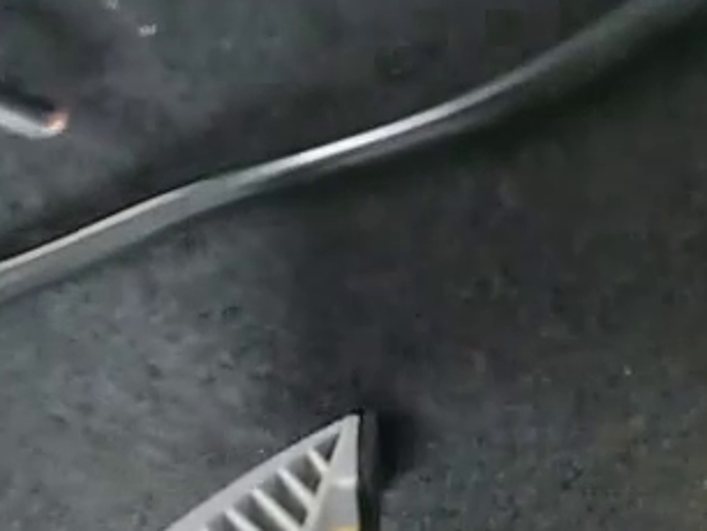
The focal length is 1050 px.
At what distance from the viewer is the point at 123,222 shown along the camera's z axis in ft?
0.385

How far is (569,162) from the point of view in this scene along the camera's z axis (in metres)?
0.109

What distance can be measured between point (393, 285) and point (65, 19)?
4.4cm

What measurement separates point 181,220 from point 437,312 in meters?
0.030

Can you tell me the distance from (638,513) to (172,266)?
62 millimetres

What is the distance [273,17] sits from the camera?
108mm

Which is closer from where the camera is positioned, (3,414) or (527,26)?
(527,26)

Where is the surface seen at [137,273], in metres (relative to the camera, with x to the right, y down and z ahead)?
(-0.024, 0.001, 0.119)

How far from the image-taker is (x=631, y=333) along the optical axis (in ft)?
0.376

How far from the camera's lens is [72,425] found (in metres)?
0.127

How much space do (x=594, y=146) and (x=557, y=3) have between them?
0.049 ft

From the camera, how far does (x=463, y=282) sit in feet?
0.377

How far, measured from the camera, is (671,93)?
0.105m

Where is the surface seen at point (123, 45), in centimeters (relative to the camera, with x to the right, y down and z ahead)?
(-2.3, -2.3, 11.0)

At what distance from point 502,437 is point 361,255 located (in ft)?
0.090

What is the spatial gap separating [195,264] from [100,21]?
2.7 cm

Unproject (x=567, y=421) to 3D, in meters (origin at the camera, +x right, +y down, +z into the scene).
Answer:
(0.025, 0.018, 0.119)

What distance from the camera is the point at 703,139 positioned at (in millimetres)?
106

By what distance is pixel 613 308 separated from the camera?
0.114 m
